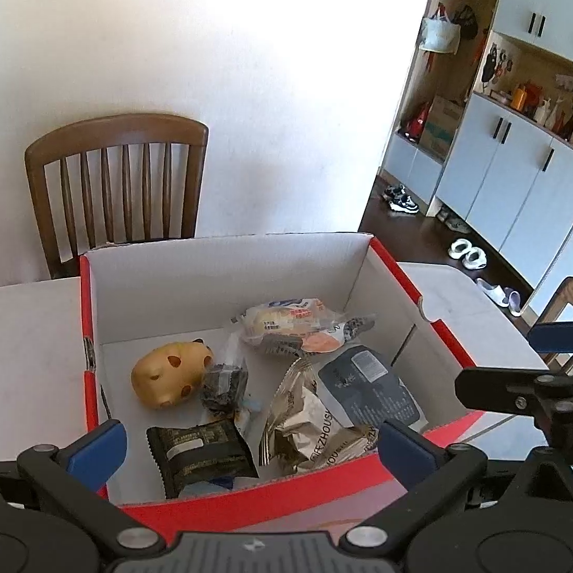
Prompt: For a grab at the centre of this view, which way should the robot correct to get the yellow toy animal, left or right?
Response: left

Prompt: Is the white cardboard box near [147, 296] more or less of a hazard to an arm working on the left side of the view than to one on the right?
Response: more

Prompt: Which side edge of the image, left or right, would the white cardboard box near [147, 296] reach if pushed sideways along the longest route out?
Response: right

